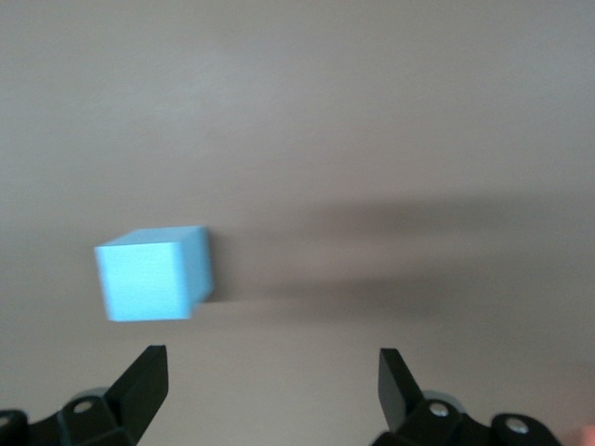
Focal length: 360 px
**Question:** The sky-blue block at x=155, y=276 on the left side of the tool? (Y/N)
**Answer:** Y

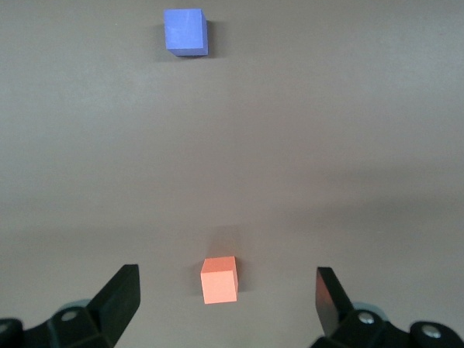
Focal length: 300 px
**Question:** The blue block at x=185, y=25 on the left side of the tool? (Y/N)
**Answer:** Y

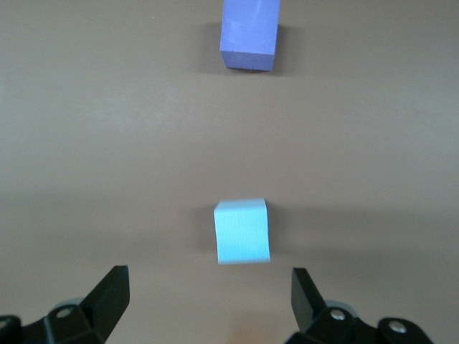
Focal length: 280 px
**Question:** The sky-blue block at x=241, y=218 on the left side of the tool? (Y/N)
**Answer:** N

